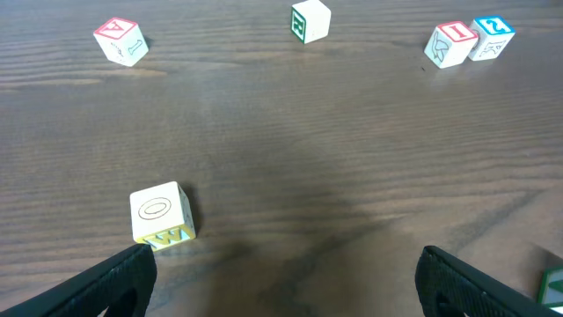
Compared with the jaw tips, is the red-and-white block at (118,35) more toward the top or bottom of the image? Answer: The red-and-white block at (118,35) is closer to the top edge than the jaw tips.
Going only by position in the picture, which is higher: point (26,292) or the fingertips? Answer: The fingertips are higher in the picture.
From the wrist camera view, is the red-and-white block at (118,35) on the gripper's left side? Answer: Yes.
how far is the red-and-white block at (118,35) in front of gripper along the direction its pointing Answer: Estimated 21.4 centimetres.
